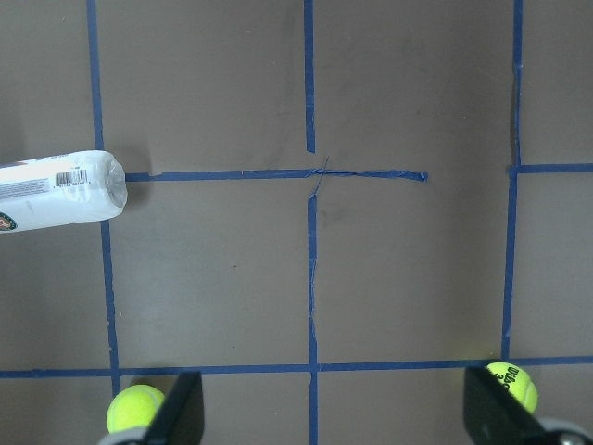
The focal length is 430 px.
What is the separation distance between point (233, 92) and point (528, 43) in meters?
0.341

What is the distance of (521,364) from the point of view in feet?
1.743

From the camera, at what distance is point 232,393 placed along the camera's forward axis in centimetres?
53.1

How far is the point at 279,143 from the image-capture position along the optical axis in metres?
0.497

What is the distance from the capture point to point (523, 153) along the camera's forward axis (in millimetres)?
502

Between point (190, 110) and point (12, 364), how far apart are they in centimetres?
37.9

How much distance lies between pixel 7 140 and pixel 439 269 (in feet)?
1.727

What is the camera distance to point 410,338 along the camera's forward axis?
526mm

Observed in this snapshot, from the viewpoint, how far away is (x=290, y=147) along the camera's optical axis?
497 mm

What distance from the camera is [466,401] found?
0.144 meters

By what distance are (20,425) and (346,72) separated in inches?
23.00

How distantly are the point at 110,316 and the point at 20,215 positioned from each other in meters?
0.156

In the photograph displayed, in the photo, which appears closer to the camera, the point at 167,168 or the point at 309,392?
the point at 167,168

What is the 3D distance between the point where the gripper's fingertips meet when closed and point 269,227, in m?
0.354

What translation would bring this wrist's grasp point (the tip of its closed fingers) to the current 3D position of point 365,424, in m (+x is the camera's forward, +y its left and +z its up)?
(0.377, -0.073, -0.192)

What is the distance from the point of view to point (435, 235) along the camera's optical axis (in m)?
0.512

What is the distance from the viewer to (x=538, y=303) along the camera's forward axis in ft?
1.715

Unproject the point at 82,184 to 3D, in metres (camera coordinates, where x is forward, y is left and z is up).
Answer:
(0.428, 0.214, 0.040)

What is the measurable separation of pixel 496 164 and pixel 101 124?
45.9 cm

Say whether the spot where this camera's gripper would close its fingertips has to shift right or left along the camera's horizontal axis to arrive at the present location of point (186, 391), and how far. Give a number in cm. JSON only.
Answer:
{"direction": "left", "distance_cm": 4.6}

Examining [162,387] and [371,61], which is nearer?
[371,61]

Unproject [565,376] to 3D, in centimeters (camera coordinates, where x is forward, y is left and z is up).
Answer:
(53.4, -33.5, -19.1)

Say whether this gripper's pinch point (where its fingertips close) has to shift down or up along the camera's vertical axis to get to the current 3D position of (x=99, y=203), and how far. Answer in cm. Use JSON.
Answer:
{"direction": "up", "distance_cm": 7.9}

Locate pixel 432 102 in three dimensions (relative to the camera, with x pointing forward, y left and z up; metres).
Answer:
(0.494, -0.154, 0.140)
